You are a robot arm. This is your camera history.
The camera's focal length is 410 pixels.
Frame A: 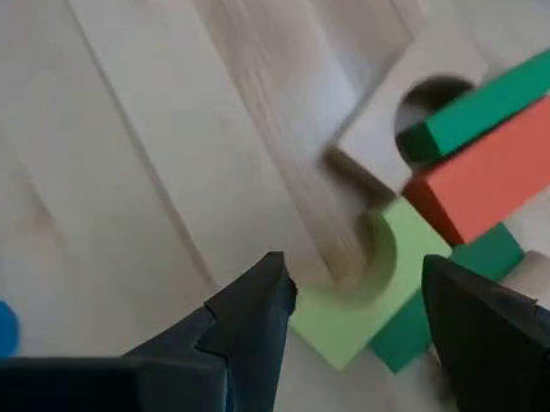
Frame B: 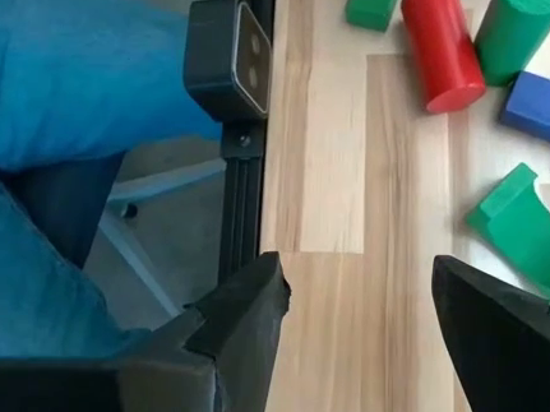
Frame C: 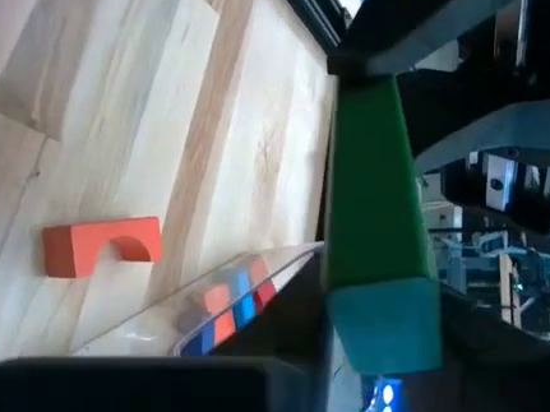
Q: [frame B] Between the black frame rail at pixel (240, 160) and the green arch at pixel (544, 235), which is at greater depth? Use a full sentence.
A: Of the pair the black frame rail at pixel (240, 160) and the green arch at pixel (544, 235), the one farther out is the black frame rail.
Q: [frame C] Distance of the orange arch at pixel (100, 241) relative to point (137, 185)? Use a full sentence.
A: The estimated distance from the orange arch at pixel (100, 241) to point (137, 185) is 6.9 centimetres.
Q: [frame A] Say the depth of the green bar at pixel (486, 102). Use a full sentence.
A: Judging by eye, the green bar at pixel (486, 102) is 14.5 centimetres from the camera.
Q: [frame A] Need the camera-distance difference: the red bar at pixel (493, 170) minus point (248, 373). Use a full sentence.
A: From the camera, the red bar at pixel (493, 170) is more distant than point (248, 373) by 7.5 centimetres.
